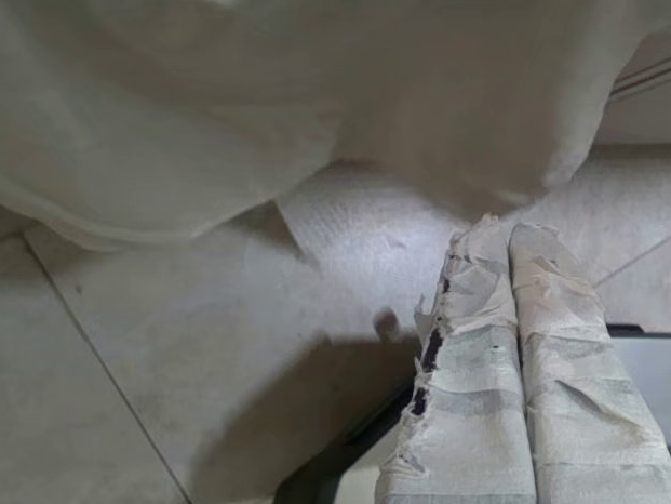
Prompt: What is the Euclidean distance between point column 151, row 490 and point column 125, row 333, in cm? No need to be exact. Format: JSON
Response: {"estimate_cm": 15}

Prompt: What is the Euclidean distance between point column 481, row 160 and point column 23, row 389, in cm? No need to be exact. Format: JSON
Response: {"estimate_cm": 49}

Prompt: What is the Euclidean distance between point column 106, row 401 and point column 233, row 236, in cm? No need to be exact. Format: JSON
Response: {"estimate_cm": 20}

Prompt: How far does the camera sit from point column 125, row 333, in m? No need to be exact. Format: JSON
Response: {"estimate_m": 0.70}

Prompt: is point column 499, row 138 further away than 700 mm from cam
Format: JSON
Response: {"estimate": false}

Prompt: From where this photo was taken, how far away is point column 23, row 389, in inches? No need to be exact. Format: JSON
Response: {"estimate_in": 27}

